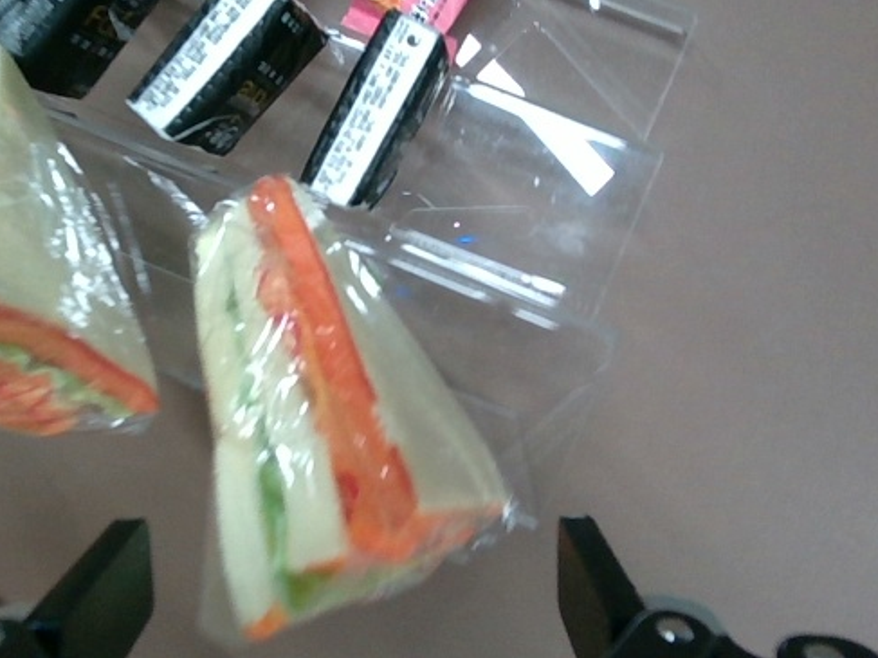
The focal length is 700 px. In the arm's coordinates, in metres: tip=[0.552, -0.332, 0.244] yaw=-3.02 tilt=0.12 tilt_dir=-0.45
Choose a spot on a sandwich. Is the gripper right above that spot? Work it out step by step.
Sandwich: at (334, 422)
Where the gripper would land: (364, 516)
Offset right in the image ≈ -0.010 m
Offset up in the image ≈ 0.018 m
Image right, in the arm's axes = (cos(yaw), sin(yaw)) = (cos(-3.02), sin(-3.02)) = (-0.993, -0.121)
Image up, in the arm's axes = (-sin(yaw), cos(yaw)) = (0.121, -0.993)
Move = offset right × image right + offset up × image up = -0.010 × (-0.993, -0.121) + 0.018 × (0.121, -0.993) = (0.012, -0.017) m
New position = tip + move = (0.552, -0.332) + (0.012, -0.017) = (0.564, -0.349) m
Length of the move = √(0.012² + (-0.017)²) = 0.021 m
Lined up (within 0.02 m)? 0.021 ≥ 0.02, so no
